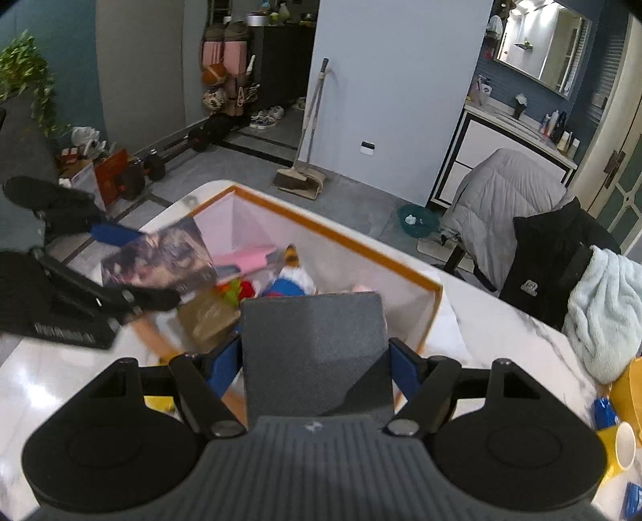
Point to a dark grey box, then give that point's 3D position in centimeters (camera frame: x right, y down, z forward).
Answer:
(315, 353), at (-0.1, 3.5, 12.4)

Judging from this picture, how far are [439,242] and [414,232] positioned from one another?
0.575 ft

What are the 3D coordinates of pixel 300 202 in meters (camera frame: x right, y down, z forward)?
(-0.102, -0.420, 1.824)

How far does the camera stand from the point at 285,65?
2.535m

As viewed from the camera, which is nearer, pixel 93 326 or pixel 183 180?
pixel 93 326

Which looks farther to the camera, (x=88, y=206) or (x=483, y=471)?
(x=88, y=206)

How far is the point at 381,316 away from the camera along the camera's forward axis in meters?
0.133

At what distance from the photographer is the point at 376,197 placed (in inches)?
76.77

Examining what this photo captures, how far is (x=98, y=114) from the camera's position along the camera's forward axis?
142.3 centimetres

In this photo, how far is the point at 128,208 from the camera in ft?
5.260

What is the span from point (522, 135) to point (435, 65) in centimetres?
63.3

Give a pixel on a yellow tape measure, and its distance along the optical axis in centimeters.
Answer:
(159, 403), 26.7 centimeters

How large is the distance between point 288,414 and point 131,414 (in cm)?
7.2

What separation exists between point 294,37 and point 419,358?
3.366 metres

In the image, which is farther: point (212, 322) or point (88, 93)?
point (88, 93)

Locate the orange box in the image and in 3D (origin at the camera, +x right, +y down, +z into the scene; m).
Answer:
(341, 236), at (0.028, -0.038, 0.342)

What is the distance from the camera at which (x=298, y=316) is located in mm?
129

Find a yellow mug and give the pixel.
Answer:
(620,445)

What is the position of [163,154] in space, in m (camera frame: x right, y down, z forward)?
(-1.170, -0.881, 1.961)

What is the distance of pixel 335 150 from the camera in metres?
1.856

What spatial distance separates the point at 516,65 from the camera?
51.87 inches
